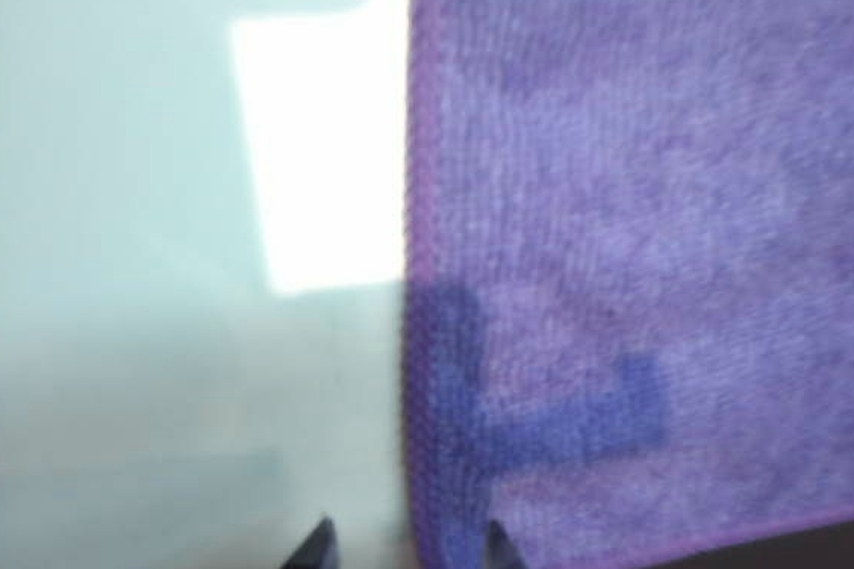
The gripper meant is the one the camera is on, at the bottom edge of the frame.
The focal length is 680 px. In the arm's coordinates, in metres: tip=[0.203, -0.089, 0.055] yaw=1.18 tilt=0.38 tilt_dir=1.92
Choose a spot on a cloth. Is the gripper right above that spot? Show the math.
Cloth: pixel (679, 310)
Spot straight below the gripper: (377, 434)
Gap right in the image ≈ 0.060 m
Gap up in the image ≈ 0.020 m
Image right, in the arm's axes = (cos(yaw), sin(yaw)) = (cos(1.18), sin(1.18)) = (0.381, 0.925)
Image up, in the arm's axes = (-sin(yaw), cos(yaw)) = (-0.925, 0.381)
Move = gap right × image right + gap up × image up = 0.060 × (0.381, 0.925) + 0.020 × (-0.925, 0.381) = (0.004, 0.063) m
Goal = tip + move = (0.203, -0.089) + (0.004, 0.063) = (0.207, -0.026) m
Distance to move = √(0.004² + 0.063²) = 0.063 m
Lined up (within 0.02 m)? 0.063 ≥ 0.02, so no
